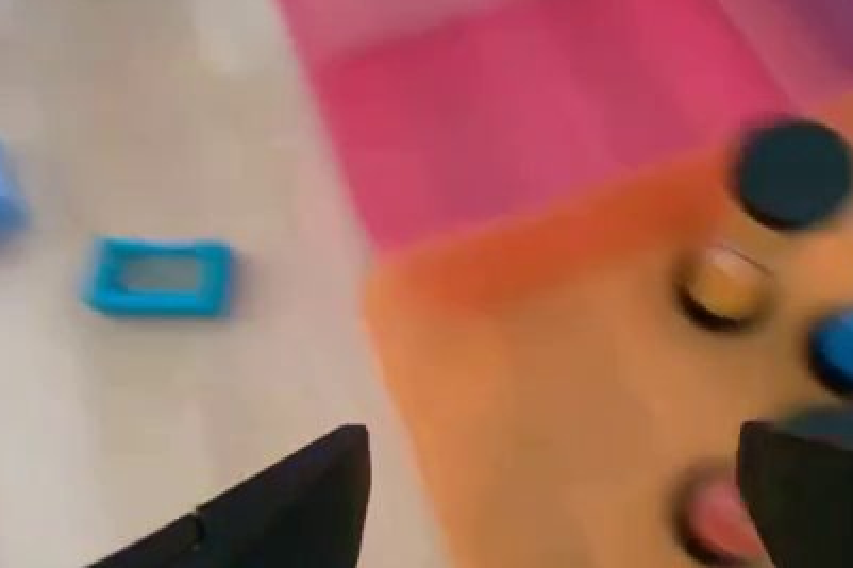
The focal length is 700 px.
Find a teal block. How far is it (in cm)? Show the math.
Pixel: (158, 277)
Edge pixels: (90, 277), (235, 281)
Apparent size = √((235 - 90)² + (281 - 277)²) = 145 px
Actual size ≈ 6.6 cm
Distance = focal length × actual size / apparent size = 700 × 6.6 / 145 = 31.9 cm
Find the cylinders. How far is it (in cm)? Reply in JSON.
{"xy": [851, 341], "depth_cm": 29.7}
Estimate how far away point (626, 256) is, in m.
0.339
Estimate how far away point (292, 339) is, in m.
0.329
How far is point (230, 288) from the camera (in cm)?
34.0
